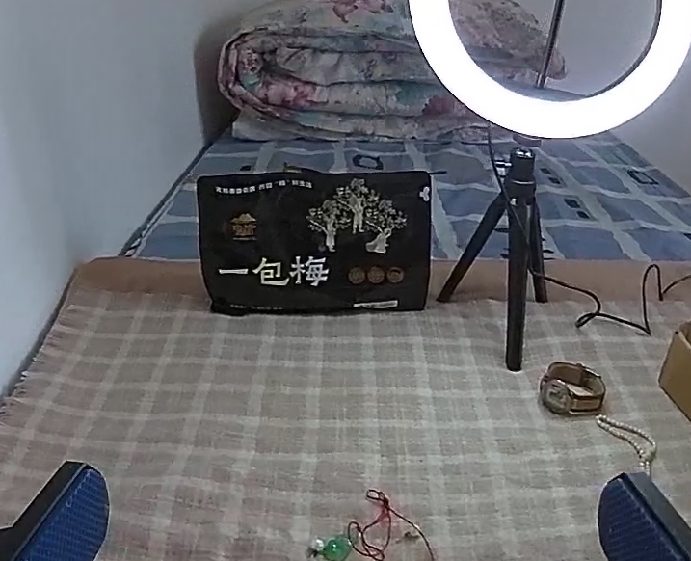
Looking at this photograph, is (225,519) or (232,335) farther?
(232,335)

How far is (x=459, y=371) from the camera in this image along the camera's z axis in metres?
0.542

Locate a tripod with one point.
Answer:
[548,4]

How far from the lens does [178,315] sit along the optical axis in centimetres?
61.6

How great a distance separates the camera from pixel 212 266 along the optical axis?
60.2cm

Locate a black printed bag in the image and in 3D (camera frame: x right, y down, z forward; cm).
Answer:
(314, 254), at (-3.1, -2.6, 60.5)

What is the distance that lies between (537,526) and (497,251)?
1.597 feet

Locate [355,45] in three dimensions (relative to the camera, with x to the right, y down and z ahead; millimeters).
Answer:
(20, -489, 1171)

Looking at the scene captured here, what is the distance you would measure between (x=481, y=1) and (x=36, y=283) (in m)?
1.053

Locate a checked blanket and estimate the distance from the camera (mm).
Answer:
(201,428), 466 mm

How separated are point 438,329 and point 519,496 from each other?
23.0 cm

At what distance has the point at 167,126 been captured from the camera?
1.018 meters

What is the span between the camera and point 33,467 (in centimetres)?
41.1

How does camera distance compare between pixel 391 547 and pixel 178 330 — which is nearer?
pixel 391 547

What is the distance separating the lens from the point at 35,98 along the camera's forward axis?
548 mm

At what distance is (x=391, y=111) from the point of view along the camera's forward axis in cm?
124.8

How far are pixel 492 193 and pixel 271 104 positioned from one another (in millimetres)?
511

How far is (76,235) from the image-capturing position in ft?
2.214

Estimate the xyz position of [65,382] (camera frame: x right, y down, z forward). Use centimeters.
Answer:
(-26.4, 9.4, 50.9)

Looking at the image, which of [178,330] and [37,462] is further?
[178,330]
